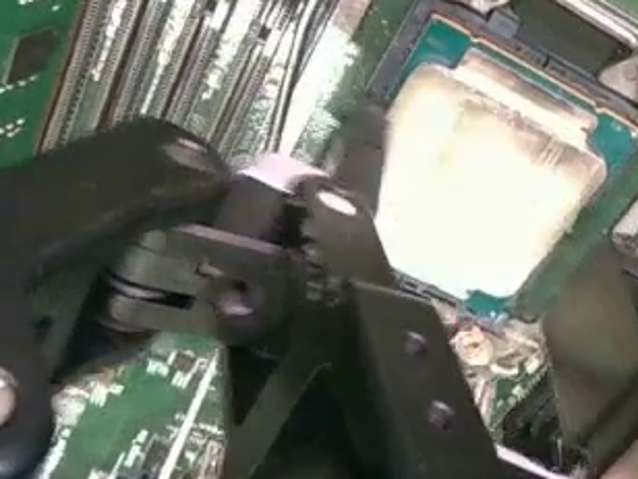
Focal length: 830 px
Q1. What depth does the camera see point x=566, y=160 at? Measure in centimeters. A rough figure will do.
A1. 15 cm

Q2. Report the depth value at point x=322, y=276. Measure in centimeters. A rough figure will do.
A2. 10 cm

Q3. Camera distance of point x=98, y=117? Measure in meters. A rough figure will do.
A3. 0.17 m

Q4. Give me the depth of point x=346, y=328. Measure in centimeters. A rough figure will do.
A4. 9 cm

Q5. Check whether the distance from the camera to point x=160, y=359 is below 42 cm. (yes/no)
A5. Yes

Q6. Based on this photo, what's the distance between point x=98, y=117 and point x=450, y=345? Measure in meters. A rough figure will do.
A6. 0.10 m

